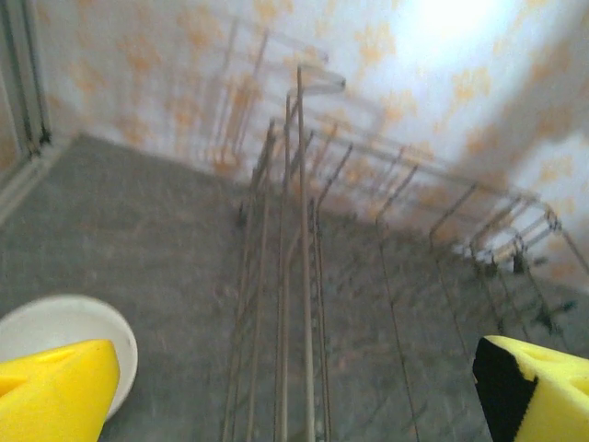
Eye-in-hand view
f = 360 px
- If you stretched a string from the spot at pixel x=391, y=139 straight to the spot at pixel x=348, y=87, how long would it be? Answer in millimeters. Just the number.
= 110
- If you stretched a string from the spot at pixel x=191, y=205 straight to the spot at pixel x=370, y=249, how long would it be? Answer in millimeters. Just the number.
= 307
- If you stretched a string from the spot at pixel x=319, y=396 straight to the spot at pixel x=412, y=319, how long would it be? Answer in millimeters. Just the number.
= 209
- Less than 300 millimeters from the camera: is that where the spot at pixel x=348, y=87 is?
= No
- depth from camera for the spot at pixel x=412, y=319
Answer in millimeters. Just the number.
= 558
- Answer this for the image: the spot at pixel x=370, y=249 closer to the camera than the spot at pixel x=319, y=396?
= No
- Is the spot at pixel x=191, y=205 at less than 1000 millimeters from the camera?
= Yes
- Distance of the spot at pixel x=391, y=139 from the lens? Answer in millimeters. Just the number.
= 551
